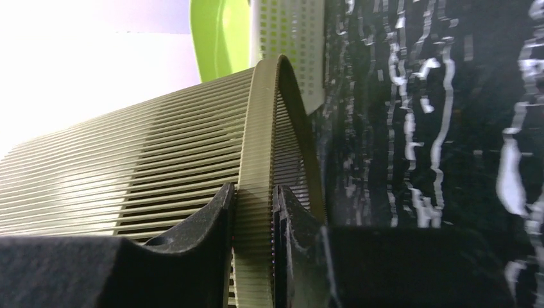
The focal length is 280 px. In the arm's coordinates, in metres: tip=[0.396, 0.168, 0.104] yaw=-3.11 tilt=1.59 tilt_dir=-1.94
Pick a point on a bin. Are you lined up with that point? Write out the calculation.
Bin: at (128, 180)
Where the gripper would land if lowered vertically: (421, 196)
Error right in the picture ~ -0.018 m
Error up in the picture ~ 0.031 m
Picture right, in the arm's axes = (cos(yaw), sin(yaw)) = (cos(-3.11), sin(-3.11)) = (-1.000, -0.032)
Picture up, in the arm's axes = (-sin(yaw), cos(yaw)) = (0.032, -1.000)
Move = error right * picture right + error up * picture up = -0.018 * (-1.000, -0.032) + 0.031 * (0.032, -1.000) = (0.019, -0.030) m
Goal = tip + move = (0.396, 0.168) + (0.019, -0.030) = (0.415, 0.138) m
Distance to move = sqrt(0.019**2 + (-0.030)**2) = 0.036 m
Lined up (within 0.02 m)? 0.036 >= 0.02, so no
